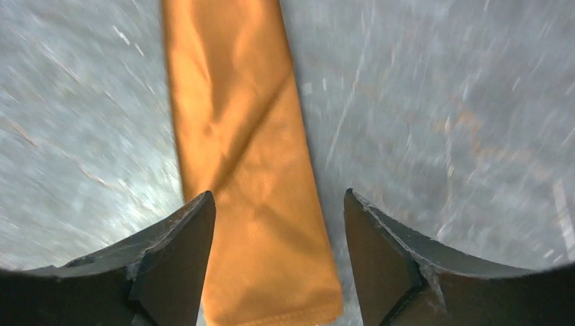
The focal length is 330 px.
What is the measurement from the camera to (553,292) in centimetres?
4.0

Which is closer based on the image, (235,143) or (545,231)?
(235,143)

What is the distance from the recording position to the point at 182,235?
101 millimetres

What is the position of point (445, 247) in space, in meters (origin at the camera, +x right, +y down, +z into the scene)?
(0.042, 0.022, 0.088)

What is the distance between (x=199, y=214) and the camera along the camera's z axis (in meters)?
0.121

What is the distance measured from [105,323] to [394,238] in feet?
0.235

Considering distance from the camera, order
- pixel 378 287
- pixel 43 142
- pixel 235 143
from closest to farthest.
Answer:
pixel 378 287 < pixel 235 143 < pixel 43 142

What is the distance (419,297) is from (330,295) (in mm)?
154

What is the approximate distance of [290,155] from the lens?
0.719 feet

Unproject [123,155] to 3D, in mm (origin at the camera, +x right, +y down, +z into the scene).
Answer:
(-116, -5, 232)

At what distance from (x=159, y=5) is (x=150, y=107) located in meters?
0.075

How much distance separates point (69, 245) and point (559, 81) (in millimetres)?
368

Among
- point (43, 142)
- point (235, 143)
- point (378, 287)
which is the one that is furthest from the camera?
point (43, 142)

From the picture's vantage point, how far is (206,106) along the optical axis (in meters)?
0.213

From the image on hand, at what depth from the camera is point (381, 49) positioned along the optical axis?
23.9cm

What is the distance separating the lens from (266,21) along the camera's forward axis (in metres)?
0.212

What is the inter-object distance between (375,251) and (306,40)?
0.585 ft

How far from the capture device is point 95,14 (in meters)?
0.237

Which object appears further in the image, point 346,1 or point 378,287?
point 346,1

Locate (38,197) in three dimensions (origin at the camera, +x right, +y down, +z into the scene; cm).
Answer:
(-17.7, 2.4, 23.0)

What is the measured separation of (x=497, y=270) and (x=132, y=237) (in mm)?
91

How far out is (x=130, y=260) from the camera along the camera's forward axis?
0.244ft

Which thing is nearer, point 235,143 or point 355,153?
point 235,143
